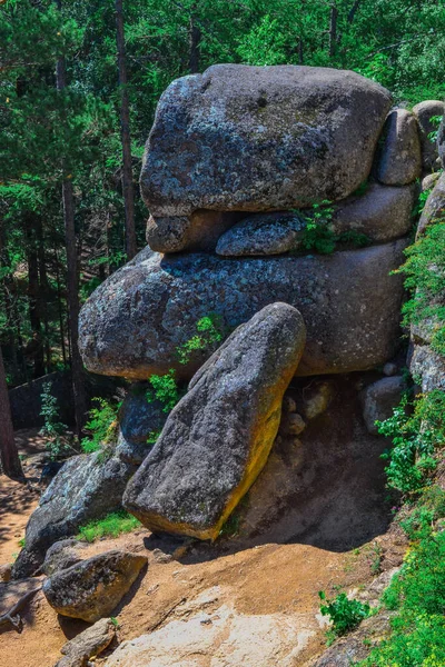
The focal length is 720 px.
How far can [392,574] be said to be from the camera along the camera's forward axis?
7.52m

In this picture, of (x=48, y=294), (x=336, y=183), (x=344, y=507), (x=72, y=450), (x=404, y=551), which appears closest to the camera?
(x=404, y=551)

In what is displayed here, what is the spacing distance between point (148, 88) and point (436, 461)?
17364mm

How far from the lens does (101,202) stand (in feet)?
72.6

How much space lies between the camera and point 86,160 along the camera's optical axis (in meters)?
15.1

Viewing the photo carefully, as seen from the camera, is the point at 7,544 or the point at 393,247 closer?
the point at 393,247

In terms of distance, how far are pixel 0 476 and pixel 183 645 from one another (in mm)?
11355

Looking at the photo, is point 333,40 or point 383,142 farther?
point 333,40

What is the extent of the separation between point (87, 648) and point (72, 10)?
21.3m

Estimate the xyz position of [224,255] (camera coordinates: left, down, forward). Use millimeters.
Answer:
(-27, -1267, 11633)

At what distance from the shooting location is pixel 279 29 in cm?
1839

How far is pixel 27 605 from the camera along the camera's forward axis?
34.2 feet

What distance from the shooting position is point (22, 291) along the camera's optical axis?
25.0m

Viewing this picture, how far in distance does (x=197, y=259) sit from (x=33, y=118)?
5448 mm

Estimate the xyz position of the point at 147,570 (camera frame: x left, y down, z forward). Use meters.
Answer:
(1.01, 3.21, 9.73)

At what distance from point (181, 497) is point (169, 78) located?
14.4 metres

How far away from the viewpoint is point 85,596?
9.46m

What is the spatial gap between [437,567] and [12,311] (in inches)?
733

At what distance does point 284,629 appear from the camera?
7.60m

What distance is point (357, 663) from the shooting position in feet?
18.6

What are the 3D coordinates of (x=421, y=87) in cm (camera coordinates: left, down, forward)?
(-367, -456, 1332)

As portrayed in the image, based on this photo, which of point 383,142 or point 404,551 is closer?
point 404,551

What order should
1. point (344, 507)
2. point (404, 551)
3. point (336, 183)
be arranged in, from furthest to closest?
point (336, 183)
point (344, 507)
point (404, 551)
